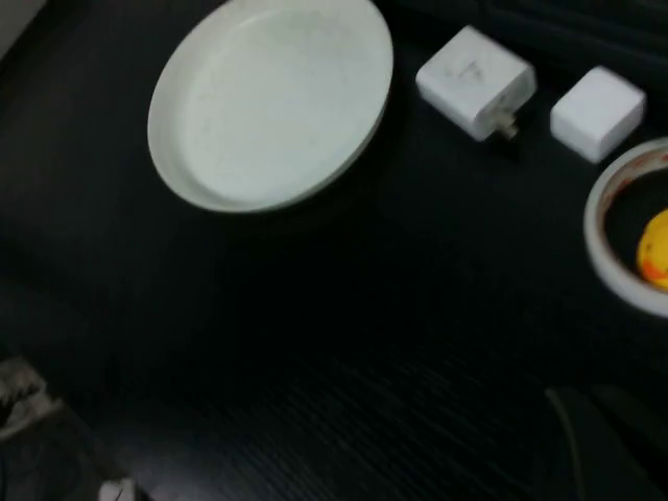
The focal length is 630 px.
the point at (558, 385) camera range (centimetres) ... 31.8
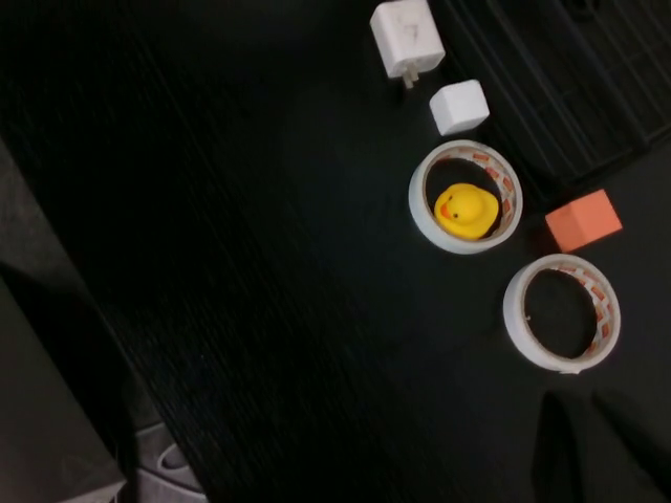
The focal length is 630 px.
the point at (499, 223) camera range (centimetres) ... 52.9
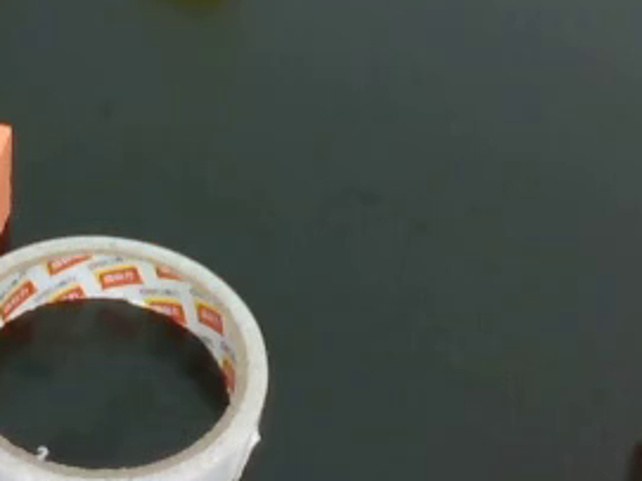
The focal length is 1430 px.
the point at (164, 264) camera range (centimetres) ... 43.2
